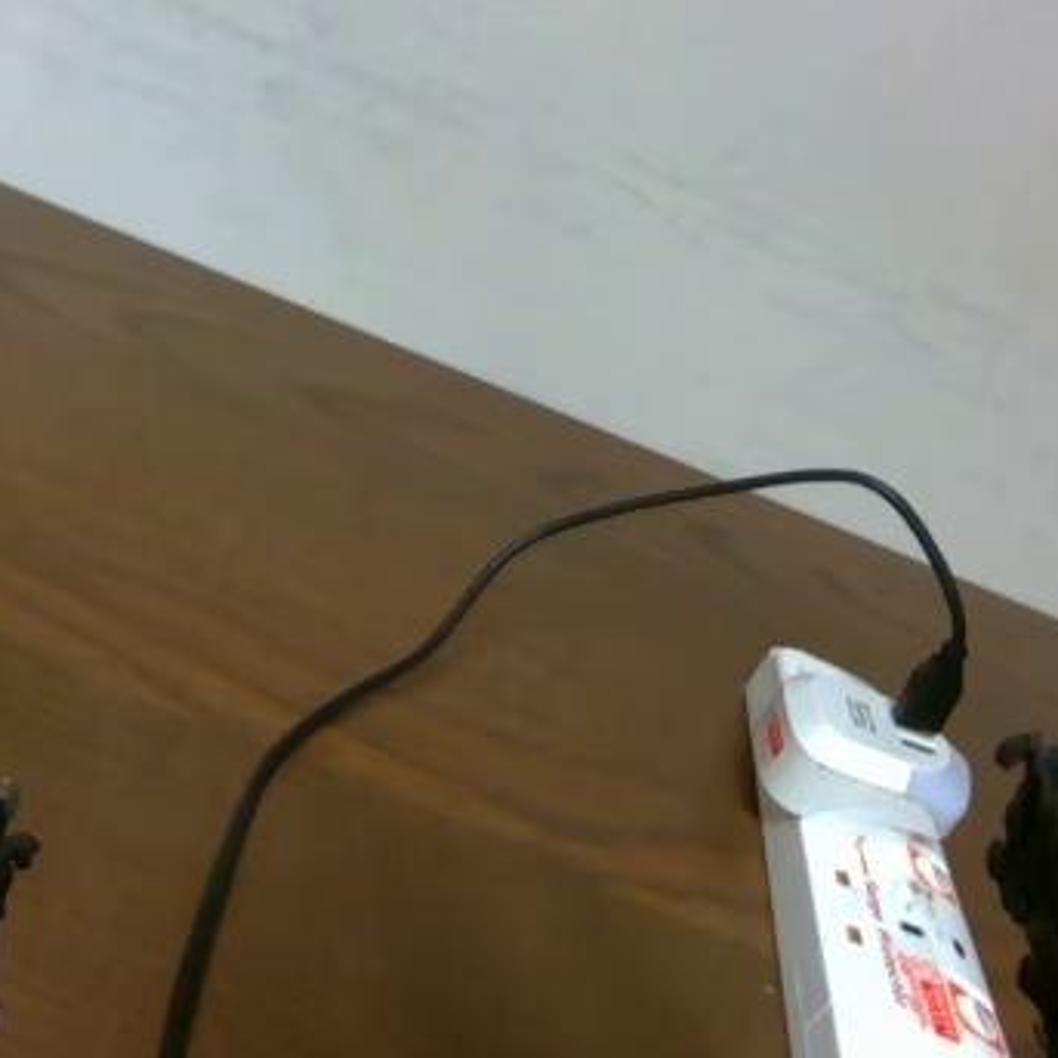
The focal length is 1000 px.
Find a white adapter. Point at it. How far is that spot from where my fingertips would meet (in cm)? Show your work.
Where the fingertips would meet: pixel (476, 865), depth ≈ 9.5 cm
White adapter: pixel (868, 785), depth ≈ 33.6 cm
Forward = object depth - fingertip depth = 33.6 - 9.5 = 24.1 cm
Right of the fingertips ≈ 13.2 cm
Down from the fingertips ≈ 6.2 cm
Distance = sqrt(forward^2 + right^2 + down^2) = sqrt(24.1^2 + 13.2^2 + 6.2^2) = 28.2 cm
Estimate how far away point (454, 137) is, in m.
0.55
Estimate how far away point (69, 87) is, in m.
0.57
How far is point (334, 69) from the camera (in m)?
0.55
